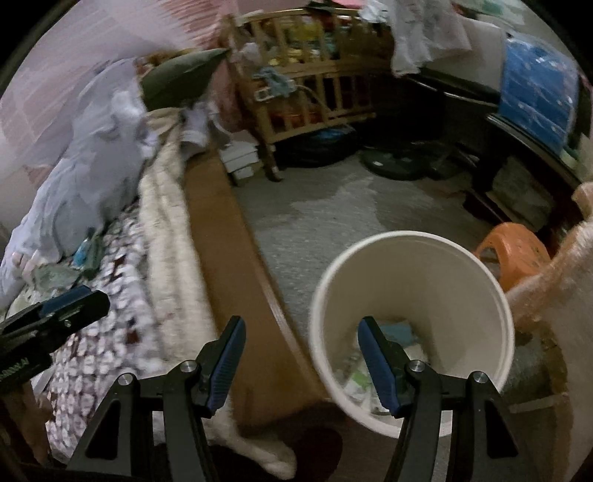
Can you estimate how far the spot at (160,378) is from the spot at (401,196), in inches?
Approx. 39in

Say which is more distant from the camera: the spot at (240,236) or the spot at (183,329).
The spot at (240,236)

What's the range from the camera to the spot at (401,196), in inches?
Approx. 34in

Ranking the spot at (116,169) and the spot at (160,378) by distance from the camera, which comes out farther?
The spot at (116,169)

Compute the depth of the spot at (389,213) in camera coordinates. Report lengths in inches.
Approx. 33in

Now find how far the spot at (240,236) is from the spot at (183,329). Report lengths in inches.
Approx. 5in

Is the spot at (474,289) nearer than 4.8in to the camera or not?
No

